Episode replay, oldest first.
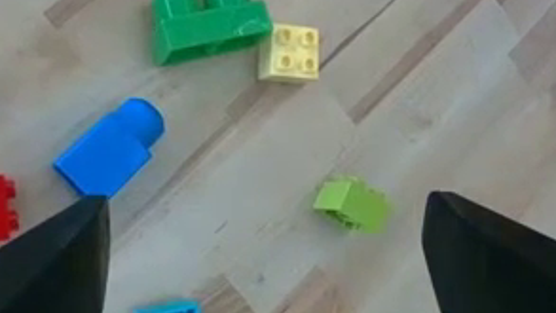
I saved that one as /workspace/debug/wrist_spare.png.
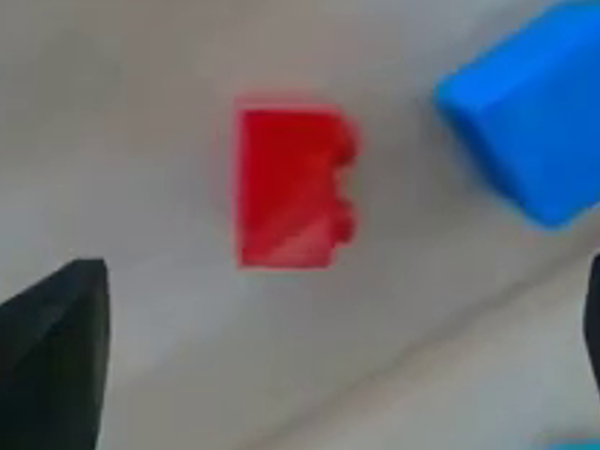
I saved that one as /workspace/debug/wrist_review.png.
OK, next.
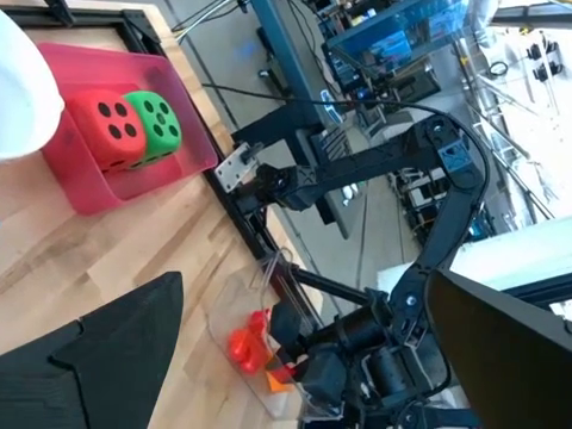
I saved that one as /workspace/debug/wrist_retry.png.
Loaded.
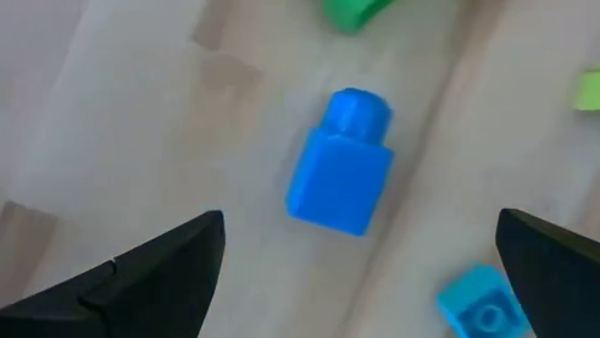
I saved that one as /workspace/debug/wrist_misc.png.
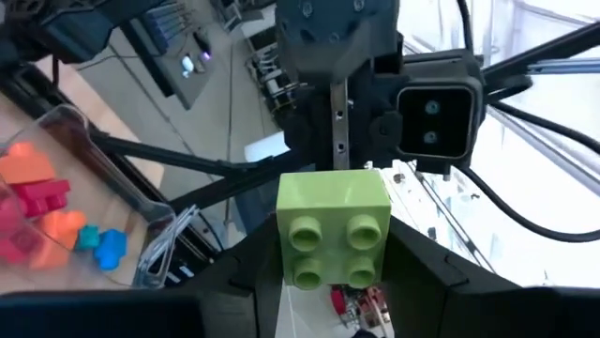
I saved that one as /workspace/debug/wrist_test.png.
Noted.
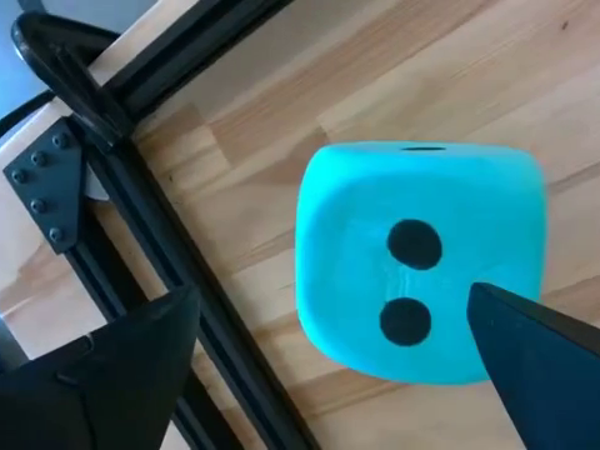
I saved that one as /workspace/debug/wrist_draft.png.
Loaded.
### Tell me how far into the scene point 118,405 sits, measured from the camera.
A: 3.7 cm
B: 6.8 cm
B

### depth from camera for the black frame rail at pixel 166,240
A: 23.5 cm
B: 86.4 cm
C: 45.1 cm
A

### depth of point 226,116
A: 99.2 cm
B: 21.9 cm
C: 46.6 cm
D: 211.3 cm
B

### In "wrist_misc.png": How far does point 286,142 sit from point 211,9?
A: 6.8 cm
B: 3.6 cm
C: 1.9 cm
A

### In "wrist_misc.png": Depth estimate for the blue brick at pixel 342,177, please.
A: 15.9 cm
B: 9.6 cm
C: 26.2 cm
A

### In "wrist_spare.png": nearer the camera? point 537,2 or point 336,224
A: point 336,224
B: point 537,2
A

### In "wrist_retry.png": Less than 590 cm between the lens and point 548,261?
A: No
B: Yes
B

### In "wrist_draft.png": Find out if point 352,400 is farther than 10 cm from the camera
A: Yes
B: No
A

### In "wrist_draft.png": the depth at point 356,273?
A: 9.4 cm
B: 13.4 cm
B

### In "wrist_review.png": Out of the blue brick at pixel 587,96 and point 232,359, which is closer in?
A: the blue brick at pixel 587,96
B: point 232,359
A

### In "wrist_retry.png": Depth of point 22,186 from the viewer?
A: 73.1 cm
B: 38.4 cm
B

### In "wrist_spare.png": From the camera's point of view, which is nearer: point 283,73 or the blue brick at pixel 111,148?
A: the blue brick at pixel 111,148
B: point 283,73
A

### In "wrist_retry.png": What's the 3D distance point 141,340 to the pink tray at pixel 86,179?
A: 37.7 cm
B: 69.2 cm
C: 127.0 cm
A

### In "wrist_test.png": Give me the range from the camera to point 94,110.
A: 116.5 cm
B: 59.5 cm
B

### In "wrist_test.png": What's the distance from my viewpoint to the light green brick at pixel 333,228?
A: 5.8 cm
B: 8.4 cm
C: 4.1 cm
B

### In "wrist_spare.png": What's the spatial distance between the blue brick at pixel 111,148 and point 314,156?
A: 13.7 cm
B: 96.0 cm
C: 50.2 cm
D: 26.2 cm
A

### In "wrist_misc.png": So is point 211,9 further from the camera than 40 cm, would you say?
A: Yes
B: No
B

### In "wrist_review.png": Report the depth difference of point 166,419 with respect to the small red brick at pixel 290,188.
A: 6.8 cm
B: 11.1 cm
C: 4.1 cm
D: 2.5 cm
C

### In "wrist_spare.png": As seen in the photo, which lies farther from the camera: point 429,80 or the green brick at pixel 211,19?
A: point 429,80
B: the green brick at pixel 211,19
A

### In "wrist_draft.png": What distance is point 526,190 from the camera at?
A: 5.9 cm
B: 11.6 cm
B

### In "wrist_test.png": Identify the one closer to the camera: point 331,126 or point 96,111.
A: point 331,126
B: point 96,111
A

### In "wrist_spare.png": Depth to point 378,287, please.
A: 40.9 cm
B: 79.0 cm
A

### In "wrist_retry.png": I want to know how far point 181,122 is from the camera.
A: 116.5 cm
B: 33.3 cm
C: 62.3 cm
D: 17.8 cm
C

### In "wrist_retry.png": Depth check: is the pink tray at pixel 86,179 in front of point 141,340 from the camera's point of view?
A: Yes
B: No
B

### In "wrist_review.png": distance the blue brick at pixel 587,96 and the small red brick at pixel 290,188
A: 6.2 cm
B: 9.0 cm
A

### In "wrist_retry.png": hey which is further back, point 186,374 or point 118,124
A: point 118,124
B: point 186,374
B

